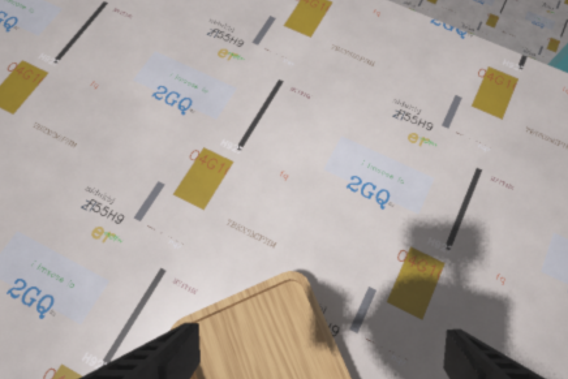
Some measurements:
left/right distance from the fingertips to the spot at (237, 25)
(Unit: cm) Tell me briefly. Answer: Roughly 8.8 cm left for the spot at (237, 25).
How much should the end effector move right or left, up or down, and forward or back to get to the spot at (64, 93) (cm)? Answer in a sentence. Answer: The spot at (64, 93) is 24.3 cm left, 12.7 cm up and 21.5 cm forward.
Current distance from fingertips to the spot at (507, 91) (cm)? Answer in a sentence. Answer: That's about 31.9 cm.
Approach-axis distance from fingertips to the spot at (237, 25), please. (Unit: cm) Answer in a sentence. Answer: The spot at (237, 25) is 25.5 cm ahead.
